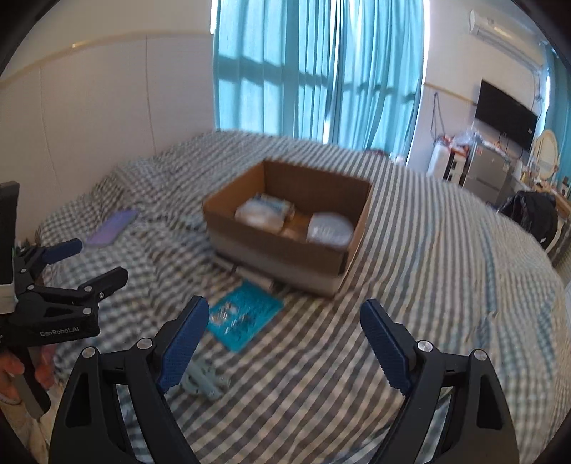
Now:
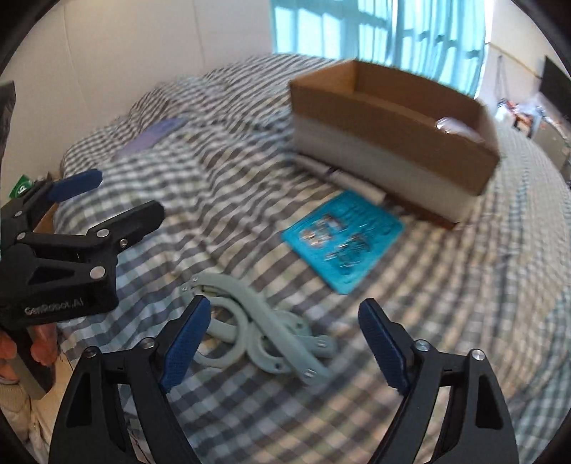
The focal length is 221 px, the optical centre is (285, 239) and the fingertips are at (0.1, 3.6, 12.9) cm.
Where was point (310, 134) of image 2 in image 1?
[220, 241]
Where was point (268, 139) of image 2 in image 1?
[195, 240]
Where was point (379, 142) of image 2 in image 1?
[260, 250]
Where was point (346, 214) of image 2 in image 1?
[240, 301]
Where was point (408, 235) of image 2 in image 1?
[288, 310]
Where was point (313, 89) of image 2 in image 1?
[215, 215]
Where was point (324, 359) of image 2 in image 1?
[223, 388]
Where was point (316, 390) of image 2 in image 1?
[220, 405]
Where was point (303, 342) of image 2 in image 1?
[210, 378]
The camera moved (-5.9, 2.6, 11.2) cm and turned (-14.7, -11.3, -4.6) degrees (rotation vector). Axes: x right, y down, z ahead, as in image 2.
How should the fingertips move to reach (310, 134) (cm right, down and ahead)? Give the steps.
Match in image 1: (220, 241)
Lens distortion: too large to triangulate
Depth by eye ≈ 21.8 cm
Right of the camera ≈ 2.7 cm
Down from the camera ≈ -11.4 cm
From the fingertips = (right, down, depth) − fingertips = (2.7, -11.4, 21.8) − (0.1, 3.6, 12.9) = (2.6, -15.0, 8.9) cm
Between the fingers? no
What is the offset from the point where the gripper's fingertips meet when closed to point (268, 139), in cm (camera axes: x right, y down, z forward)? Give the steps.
Match in image 1: (195, 240)
Lens distortion: too large to triangulate
Depth by eye ≈ 26.8 cm
Right of the camera ≈ -2.3 cm
Down from the camera ≈ -13.3 cm
From the fingertips = (right, down, depth) − fingertips = (-2.3, -13.3, 26.8) − (0.1, 3.6, 12.9) = (-2.4, -16.9, 13.9) cm
Between the fingers? no
